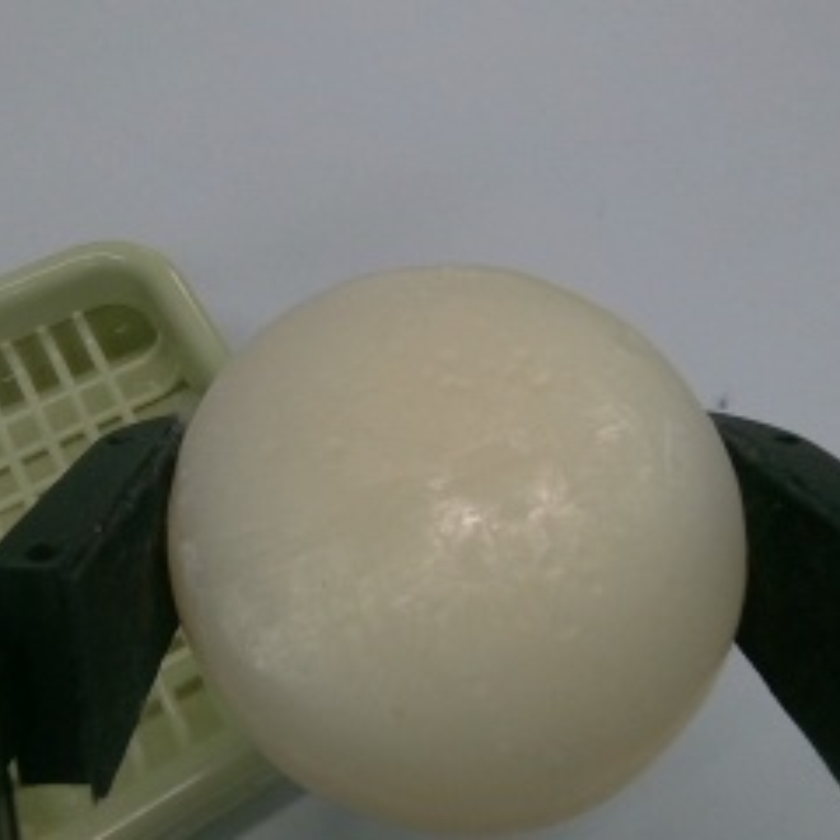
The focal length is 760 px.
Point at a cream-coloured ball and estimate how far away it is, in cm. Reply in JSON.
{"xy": [460, 526], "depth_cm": 7.2}
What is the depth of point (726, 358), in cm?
20.7
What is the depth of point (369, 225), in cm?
22.7
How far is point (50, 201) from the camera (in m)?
0.23
